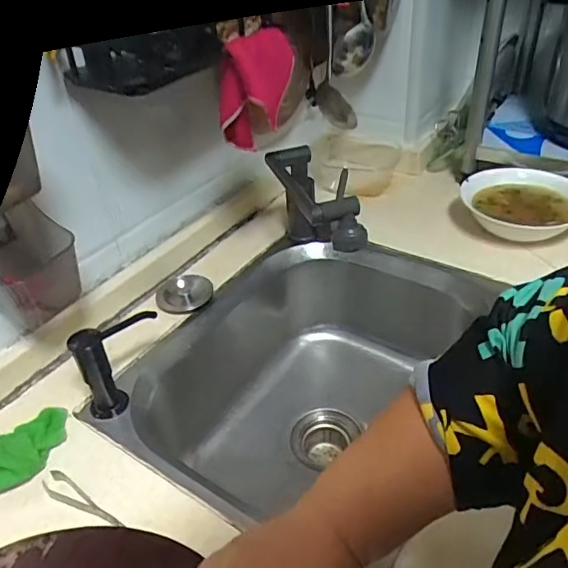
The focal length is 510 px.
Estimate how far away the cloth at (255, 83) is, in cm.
63.9
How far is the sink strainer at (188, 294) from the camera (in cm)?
79.1
